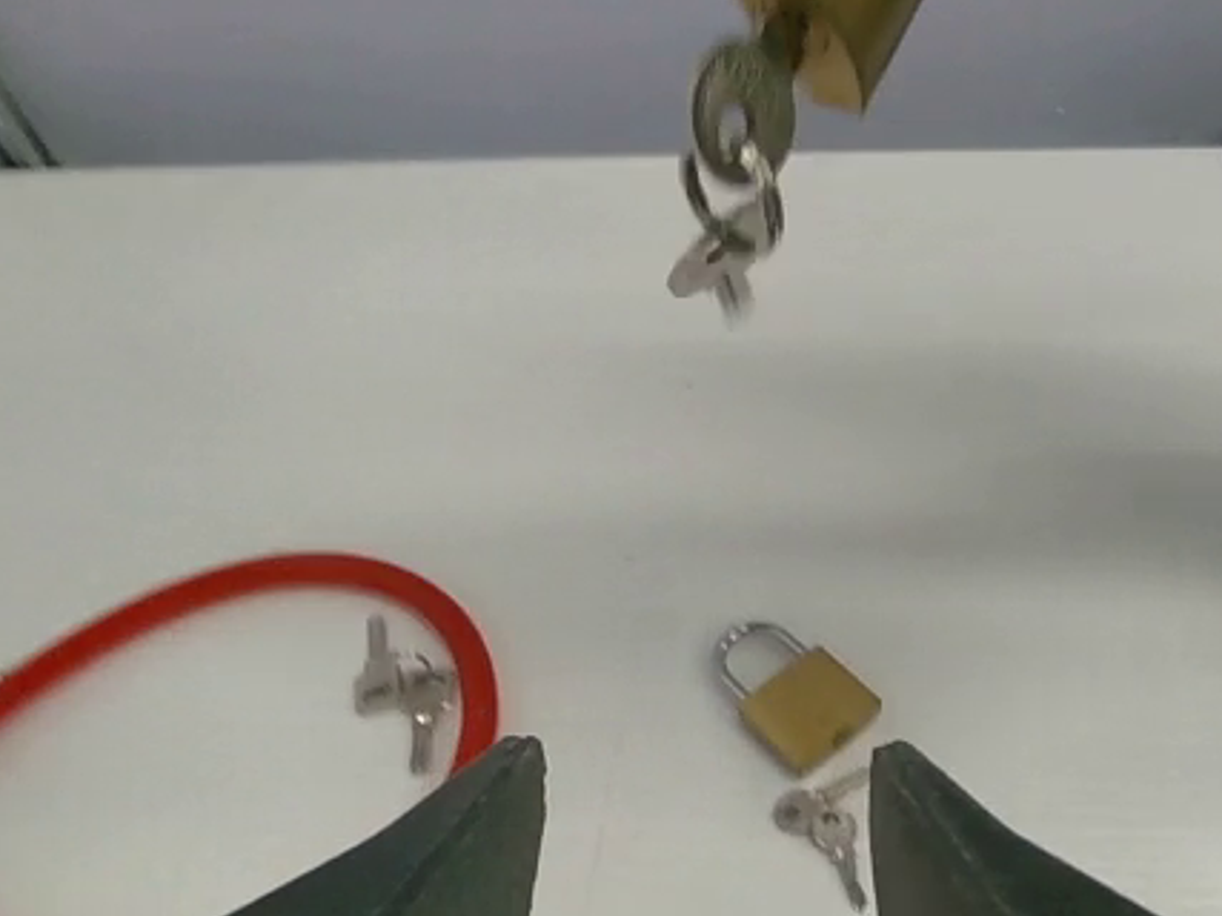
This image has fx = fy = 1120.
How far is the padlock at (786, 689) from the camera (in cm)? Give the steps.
Real size ≈ 3.7 cm
Edges: (748, 728), (825, 651)
Size in the image = √((825 − 748)² + (728 − 651)²) = 109 px
Depth = focal length × real size ÷ size in the image = 1120 × 3.7 ÷ 109 = 38.0 cm
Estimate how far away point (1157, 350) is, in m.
0.456
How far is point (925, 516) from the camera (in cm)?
41.8
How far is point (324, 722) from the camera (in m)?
0.392
